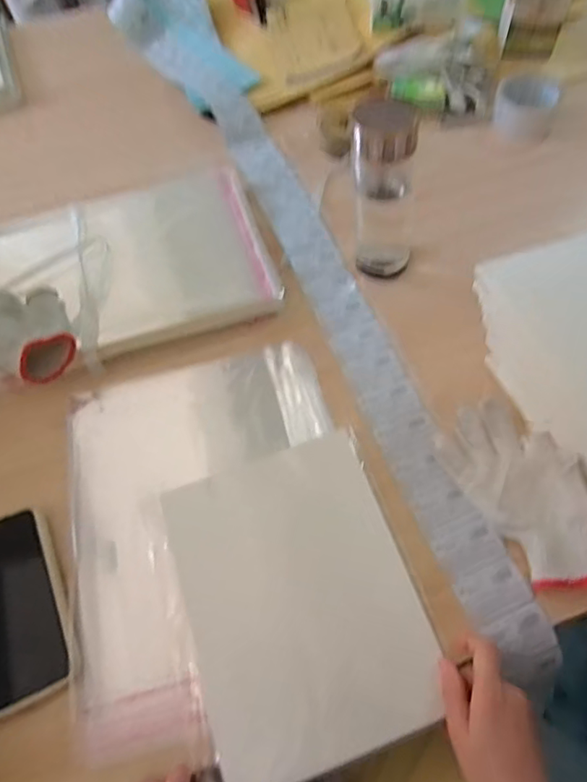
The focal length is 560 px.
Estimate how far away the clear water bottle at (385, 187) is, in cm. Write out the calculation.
Edge pixels: (388, 97), (375, 278)
Physical size: about 19.1 cm
Apparent size = sqrt((388 - 375)^2 + (278 - 97)^2) = 181 px
Distance from the camera = focal length * physical size / apparent size = 560 * 19.1 / 181 = 59.1 cm
